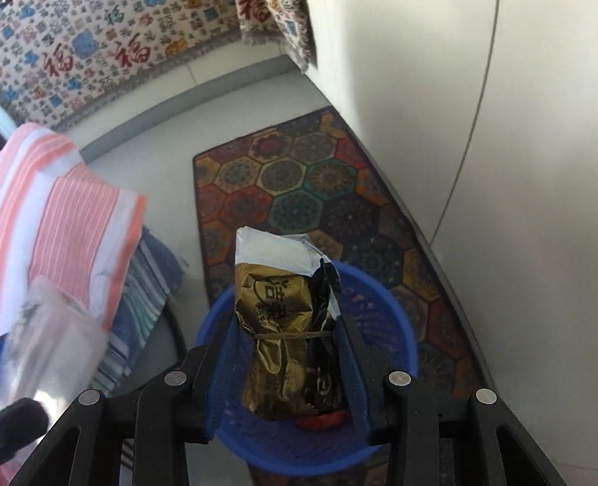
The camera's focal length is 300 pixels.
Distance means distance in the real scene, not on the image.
Point <257, 450> and point <216, 83> are 1107 millimetres apart.
Point <226, 5> sits 699 millimetres from the camera.
The distance from the camera to point <363, 374> is 76 millimetres.
The straight-line distance between point <450, 80> and point <226, 5> is 822 millimetres.
Point <450, 80> appears at a camera distance of 265 millimetres.
